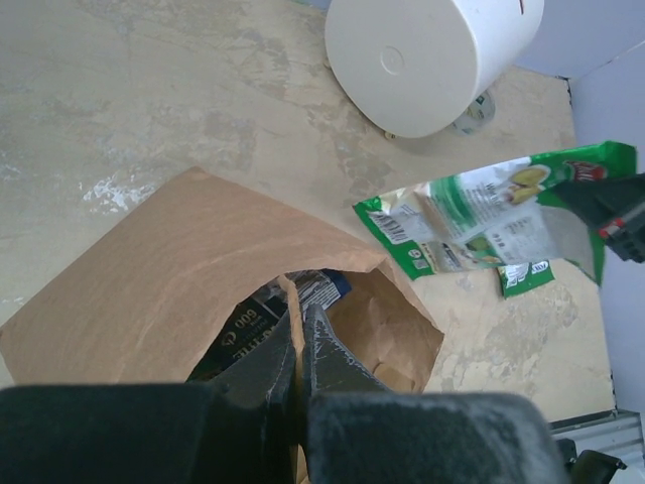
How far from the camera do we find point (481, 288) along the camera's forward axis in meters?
0.677

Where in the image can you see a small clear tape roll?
(474, 112)

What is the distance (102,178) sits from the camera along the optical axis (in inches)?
18.64

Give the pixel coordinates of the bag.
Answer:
(152, 273)

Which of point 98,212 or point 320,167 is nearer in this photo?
point 98,212

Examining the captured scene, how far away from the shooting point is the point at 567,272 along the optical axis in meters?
0.772

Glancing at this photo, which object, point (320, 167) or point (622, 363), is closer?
point (320, 167)

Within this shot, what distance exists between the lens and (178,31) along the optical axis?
0.542 meters

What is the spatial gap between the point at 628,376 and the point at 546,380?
0.220m

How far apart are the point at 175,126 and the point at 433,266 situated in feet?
1.334

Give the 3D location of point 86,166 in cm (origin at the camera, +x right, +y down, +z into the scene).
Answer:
(-29.2, -9.5, 46.9)

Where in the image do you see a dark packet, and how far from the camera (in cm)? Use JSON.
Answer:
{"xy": [243, 327], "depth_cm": 26.7}

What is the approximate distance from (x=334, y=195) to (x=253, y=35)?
26.9cm

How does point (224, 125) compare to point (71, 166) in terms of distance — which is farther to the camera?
point (224, 125)

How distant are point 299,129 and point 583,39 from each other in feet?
2.046

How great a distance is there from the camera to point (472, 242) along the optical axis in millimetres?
498

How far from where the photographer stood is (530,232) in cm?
46.2

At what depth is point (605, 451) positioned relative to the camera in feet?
2.369

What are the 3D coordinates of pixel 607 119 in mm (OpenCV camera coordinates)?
(606, -273, 840)

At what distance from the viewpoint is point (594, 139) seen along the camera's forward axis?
33.91 inches
